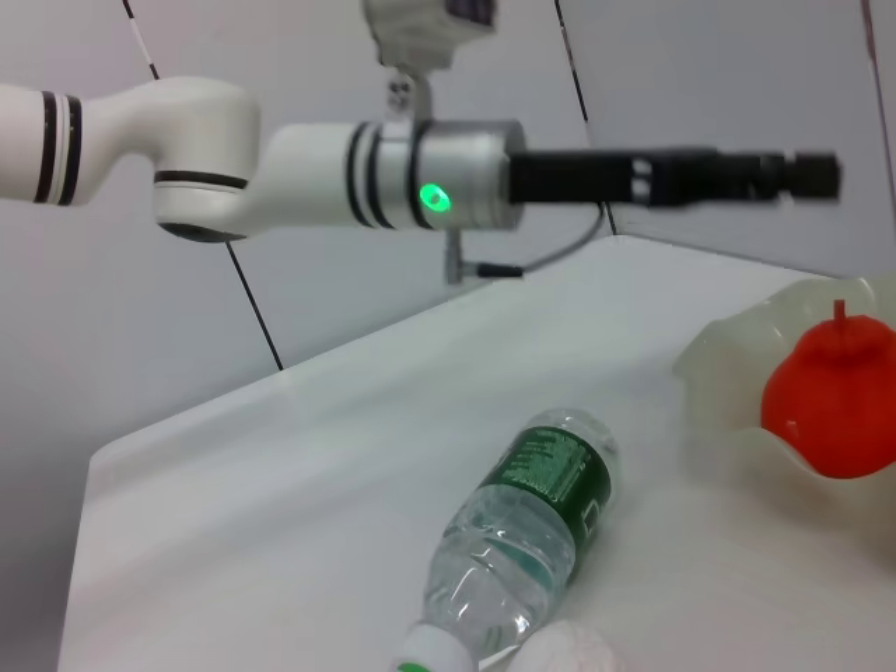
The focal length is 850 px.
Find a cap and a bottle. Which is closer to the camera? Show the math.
Cap: at (430, 650), depth ≈ 34.3 cm
Bottle: at (511, 546), depth ≈ 38.5 cm
Depths: 34.3 < 38.5
Closer: cap
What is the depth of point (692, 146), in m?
0.763
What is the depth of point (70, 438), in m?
0.821
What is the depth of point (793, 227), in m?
0.682
